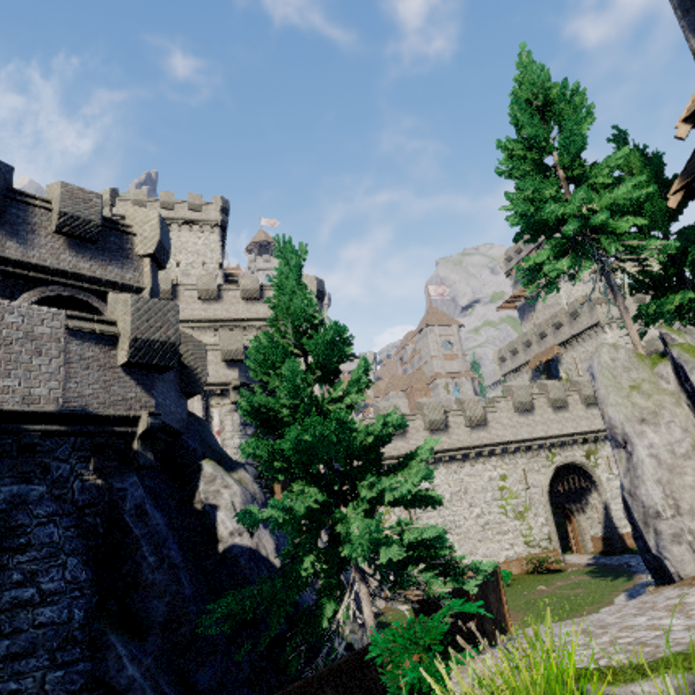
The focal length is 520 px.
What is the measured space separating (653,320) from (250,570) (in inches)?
677

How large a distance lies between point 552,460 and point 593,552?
7867 millimetres

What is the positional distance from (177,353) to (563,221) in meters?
14.4

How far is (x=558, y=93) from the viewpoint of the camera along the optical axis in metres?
18.9

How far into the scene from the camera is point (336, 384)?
12.6 meters

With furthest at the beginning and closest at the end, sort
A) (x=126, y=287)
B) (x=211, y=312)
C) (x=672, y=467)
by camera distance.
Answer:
(x=211, y=312)
(x=126, y=287)
(x=672, y=467)

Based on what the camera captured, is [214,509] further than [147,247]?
No

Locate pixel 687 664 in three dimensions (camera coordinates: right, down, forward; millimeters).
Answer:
(2755, 2564, 3944)

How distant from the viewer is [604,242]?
1722 centimetres

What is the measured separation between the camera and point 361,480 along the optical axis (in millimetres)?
11672

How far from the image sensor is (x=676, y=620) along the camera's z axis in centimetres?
752

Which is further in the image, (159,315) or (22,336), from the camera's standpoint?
(159,315)

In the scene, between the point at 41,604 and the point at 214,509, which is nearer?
the point at 41,604

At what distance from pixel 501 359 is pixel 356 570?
199 ft

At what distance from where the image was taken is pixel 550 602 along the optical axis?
23119 millimetres

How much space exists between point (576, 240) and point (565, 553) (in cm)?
2954

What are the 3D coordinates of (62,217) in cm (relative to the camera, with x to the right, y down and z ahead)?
(-929, -429, 1838)

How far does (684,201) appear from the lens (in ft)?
62.6

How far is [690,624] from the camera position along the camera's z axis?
706 centimetres

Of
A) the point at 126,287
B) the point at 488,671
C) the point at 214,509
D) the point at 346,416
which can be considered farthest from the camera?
the point at 126,287

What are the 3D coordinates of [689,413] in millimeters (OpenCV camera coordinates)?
(8629, 1665, 12308)

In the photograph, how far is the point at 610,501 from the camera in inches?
1402

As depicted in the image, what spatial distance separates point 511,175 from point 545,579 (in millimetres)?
23026
